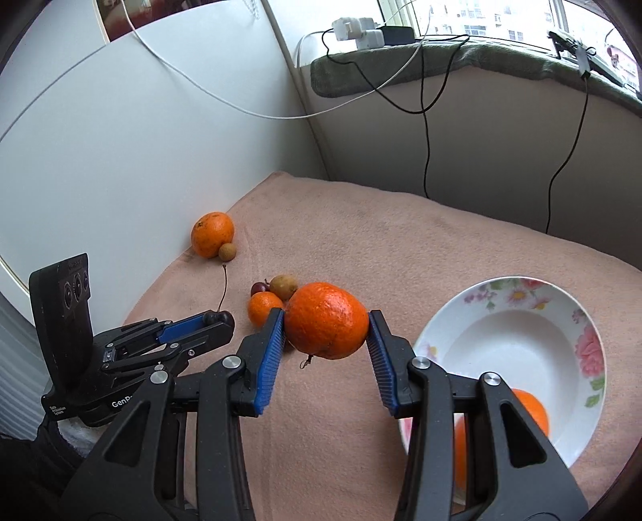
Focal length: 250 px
Let me know the depth of the spot at pixel (372, 376).
1: 86 mm
2: 182 mm
Answer:
2
What's the distance to the spot at pixel (304, 223) from the camera position?
1: 1045 mm
2: 595 mm
3: 339 mm
4: 1835 mm
Answer:
3
Work out which of the spot at pixel (444, 181) and the spot at pixel (359, 156) is closer to the camera.
1: the spot at pixel (444, 181)
2: the spot at pixel (359, 156)
Answer:
1
depth of the spot at pixel (381, 303)
1: 224 mm
2: 155 mm
Answer:
1
